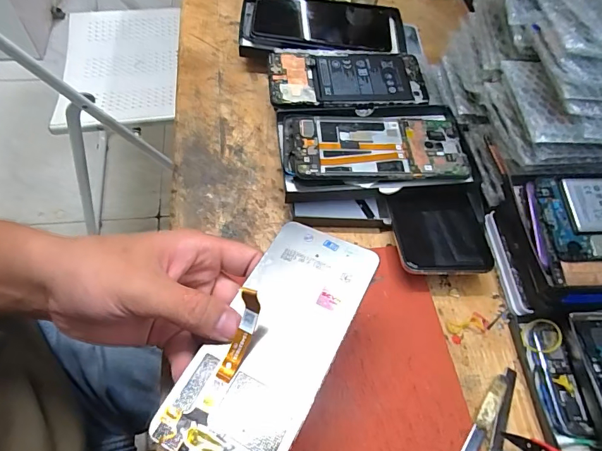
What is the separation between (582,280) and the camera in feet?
0.98

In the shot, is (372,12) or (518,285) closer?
(518,285)

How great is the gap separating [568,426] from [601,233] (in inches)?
5.54

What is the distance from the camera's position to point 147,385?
44.6 cm

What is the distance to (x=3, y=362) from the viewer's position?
1.159 feet

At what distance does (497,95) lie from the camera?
0.35 m

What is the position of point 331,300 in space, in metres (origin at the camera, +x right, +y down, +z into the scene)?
(0.019, 0.046, 0.254)

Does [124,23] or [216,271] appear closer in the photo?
[216,271]

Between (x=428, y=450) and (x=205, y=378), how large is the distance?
16.4 cm

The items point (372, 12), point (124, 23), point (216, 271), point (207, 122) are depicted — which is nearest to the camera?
point (216, 271)

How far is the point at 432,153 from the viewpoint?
378 millimetres

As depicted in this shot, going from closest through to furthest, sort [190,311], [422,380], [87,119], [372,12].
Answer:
1. [190,311]
2. [422,380]
3. [372,12]
4. [87,119]

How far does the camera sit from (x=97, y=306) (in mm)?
227

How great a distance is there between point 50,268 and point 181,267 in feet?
0.24

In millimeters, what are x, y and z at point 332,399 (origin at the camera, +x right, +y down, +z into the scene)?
(22, 124, 293)

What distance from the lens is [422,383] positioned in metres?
0.30

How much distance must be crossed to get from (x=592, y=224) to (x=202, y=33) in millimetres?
454

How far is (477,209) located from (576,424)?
0.18 m

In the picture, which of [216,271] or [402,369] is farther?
[402,369]

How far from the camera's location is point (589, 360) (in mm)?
299

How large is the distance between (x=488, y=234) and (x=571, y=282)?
0.09 m

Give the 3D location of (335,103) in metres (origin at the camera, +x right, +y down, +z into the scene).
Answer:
(0.034, -0.121, 0.408)

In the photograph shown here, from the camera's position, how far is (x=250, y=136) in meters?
0.42
